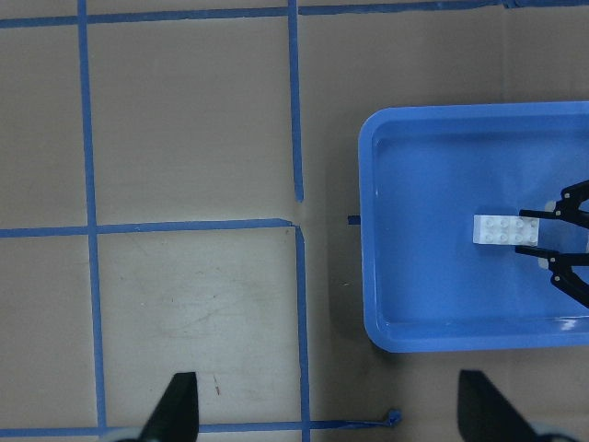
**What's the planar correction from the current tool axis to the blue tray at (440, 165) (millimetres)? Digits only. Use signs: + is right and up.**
(149, 85)

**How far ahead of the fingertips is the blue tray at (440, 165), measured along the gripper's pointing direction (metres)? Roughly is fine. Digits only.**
0.34

